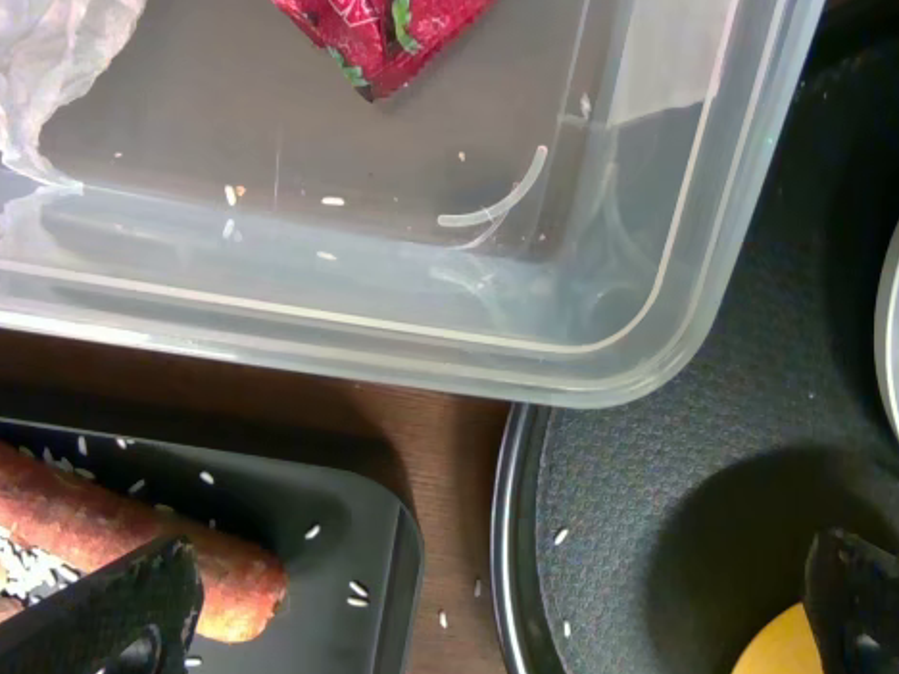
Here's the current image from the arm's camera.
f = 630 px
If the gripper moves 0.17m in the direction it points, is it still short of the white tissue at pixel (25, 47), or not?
No
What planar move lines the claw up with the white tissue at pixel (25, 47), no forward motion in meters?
Left: 0.123m, up: 0.071m
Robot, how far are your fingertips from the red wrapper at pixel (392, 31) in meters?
0.139m
